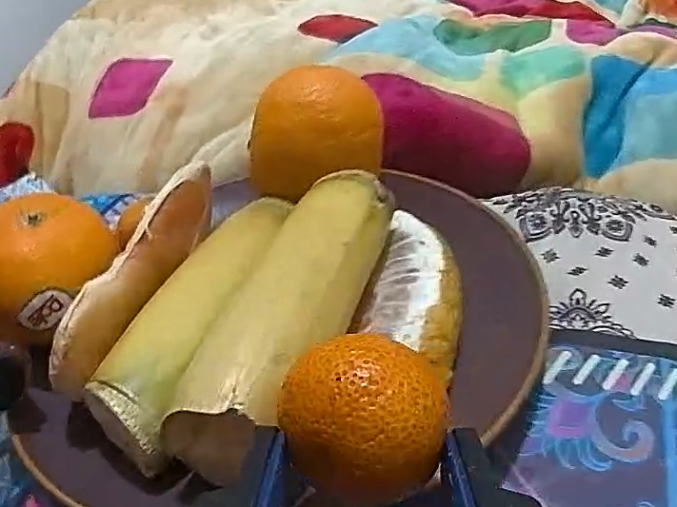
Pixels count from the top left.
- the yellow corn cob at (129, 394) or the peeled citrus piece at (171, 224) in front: yellow corn cob
